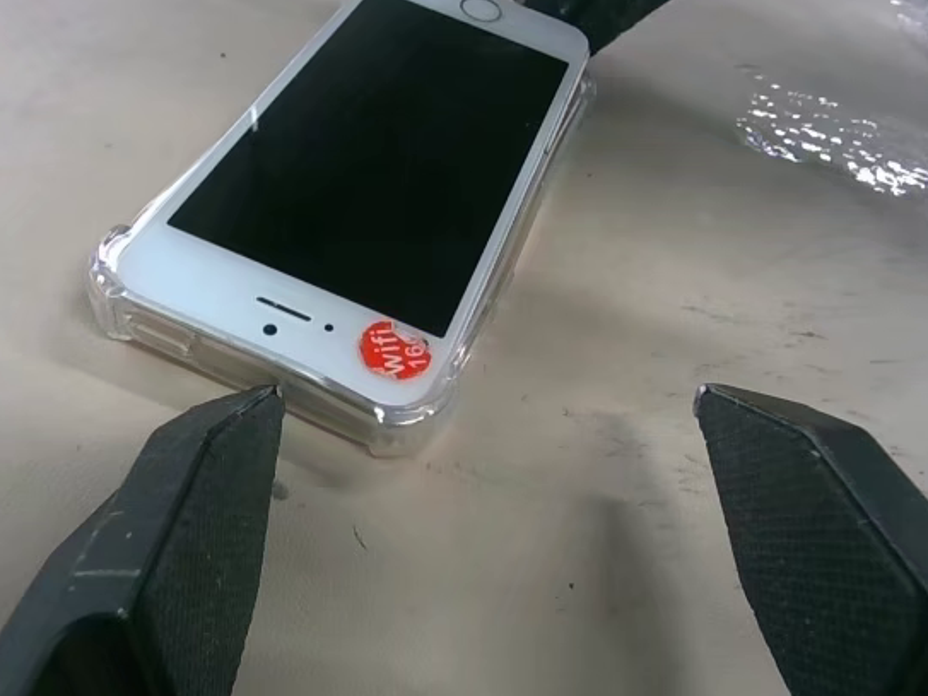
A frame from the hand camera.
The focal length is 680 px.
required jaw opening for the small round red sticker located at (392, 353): 1.2 centimeters
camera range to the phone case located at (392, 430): 10.3 centimeters
